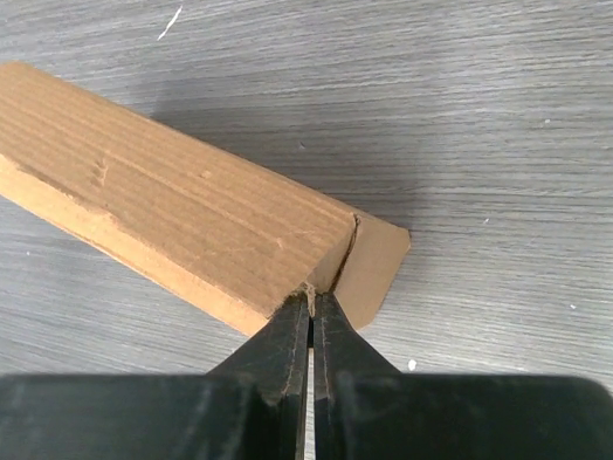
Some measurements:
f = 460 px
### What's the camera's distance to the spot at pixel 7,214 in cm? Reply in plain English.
Approximately 37.5 centimetres.

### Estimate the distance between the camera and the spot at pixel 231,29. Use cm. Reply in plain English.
It's roughly 26.0 centimetres from the lens.

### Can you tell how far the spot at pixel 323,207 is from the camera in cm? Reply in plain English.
14.9 centimetres.

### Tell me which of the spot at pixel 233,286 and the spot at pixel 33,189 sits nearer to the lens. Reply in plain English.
The spot at pixel 233,286 is closer to the camera.

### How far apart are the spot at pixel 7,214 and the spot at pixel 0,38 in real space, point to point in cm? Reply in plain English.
My estimate is 13.4 centimetres.

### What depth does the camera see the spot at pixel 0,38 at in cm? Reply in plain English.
It's about 35.0 centimetres away.

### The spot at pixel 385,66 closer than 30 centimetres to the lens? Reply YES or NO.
YES

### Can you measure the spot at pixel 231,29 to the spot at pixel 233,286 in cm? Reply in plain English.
Estimated: 18.6 centimetres.

